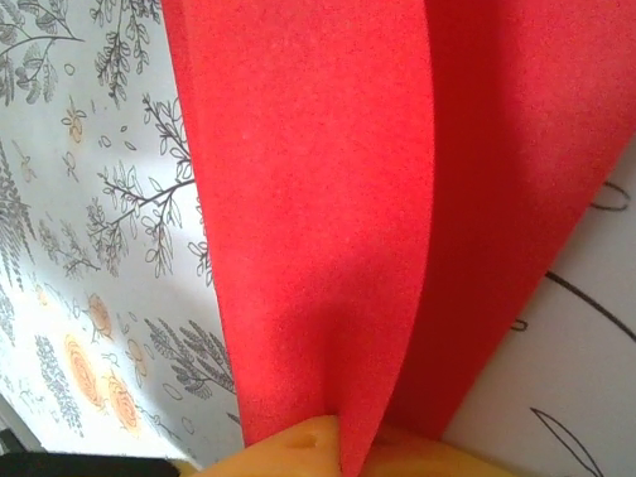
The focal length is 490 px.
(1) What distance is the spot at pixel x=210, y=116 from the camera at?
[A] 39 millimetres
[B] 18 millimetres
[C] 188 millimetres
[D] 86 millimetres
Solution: D
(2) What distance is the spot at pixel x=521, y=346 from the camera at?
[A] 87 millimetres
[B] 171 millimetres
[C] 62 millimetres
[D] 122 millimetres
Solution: C
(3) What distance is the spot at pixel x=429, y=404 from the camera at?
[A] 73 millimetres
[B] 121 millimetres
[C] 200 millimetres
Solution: A
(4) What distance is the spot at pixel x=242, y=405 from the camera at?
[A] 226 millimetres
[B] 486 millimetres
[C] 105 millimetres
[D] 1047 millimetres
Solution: C
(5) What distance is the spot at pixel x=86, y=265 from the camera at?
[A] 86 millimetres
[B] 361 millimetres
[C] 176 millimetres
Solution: C
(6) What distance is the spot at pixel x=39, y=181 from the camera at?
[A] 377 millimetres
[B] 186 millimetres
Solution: B
